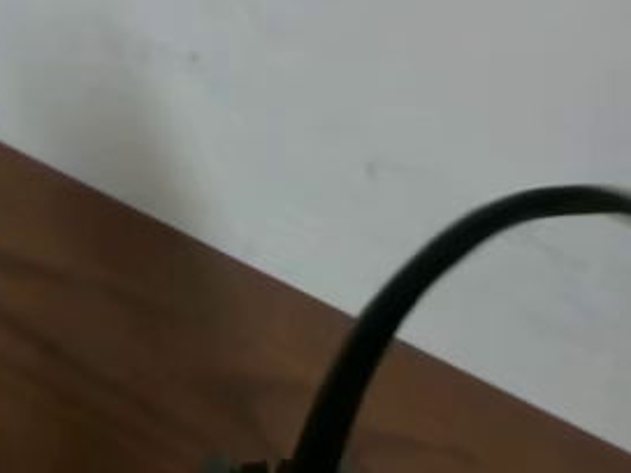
shallower of the point at (x=318, y=103) and the point at (x=323, y=253) = point at (x=318, y=103)
the point at (x=625, y=430) vs the point at (x=42, y=22) farther = point at (x=625, y=430)
the point at (x=42, y=22) / the point at (x=323, y=253) distance (mm) = 234
the point at (x=393, y=38) distance from the point at (x=625, y=430) (mm) = 369
dist the point at (x=318, y=103) to the point at (x=516, y=105) (mm) = 108
measured depth of the point at (x=38, y=416) (mm) = 422
